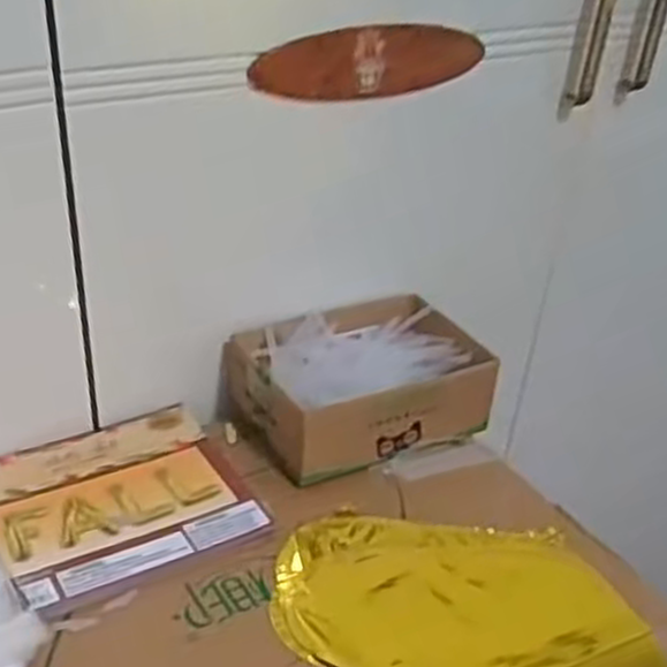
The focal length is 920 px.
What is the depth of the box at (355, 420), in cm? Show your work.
Edges: (230, 420), (489, 350)
Actual size ~ 21.9 cm
Apparent size = sqrt((489 - 230)**2 + (420 - 350)**2) = 268 px
Distance from the camera = focal length * actual size / apparent size = 920 * 21.9 / 268 = 75.2 cm
